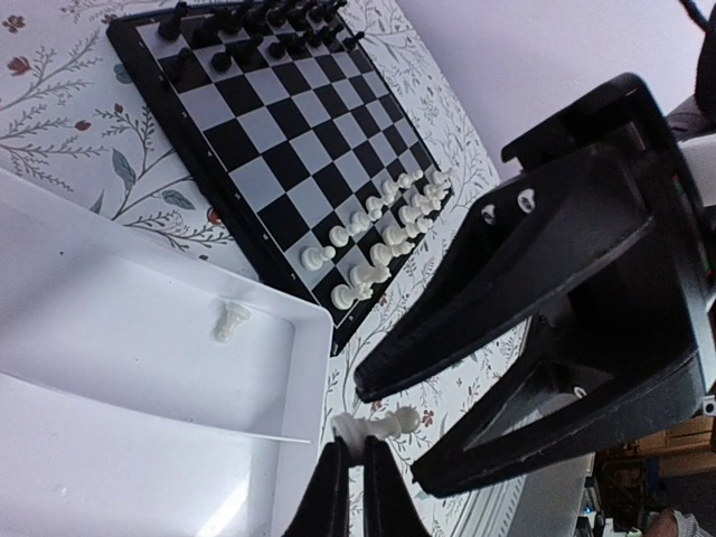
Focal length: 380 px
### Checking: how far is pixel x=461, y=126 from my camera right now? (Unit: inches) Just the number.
22.9

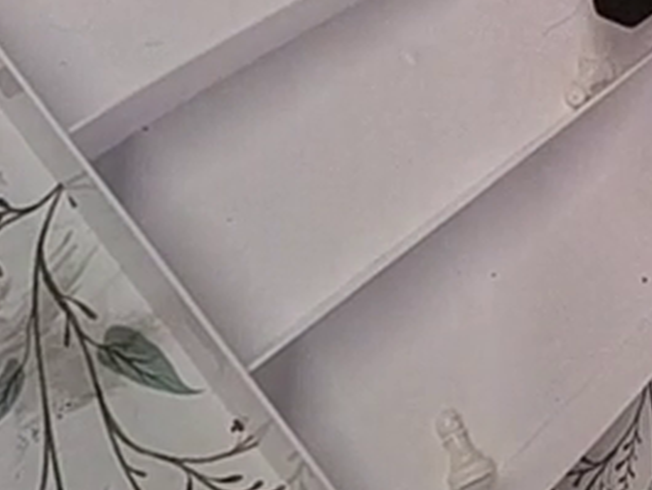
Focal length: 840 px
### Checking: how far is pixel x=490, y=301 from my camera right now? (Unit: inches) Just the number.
11.0

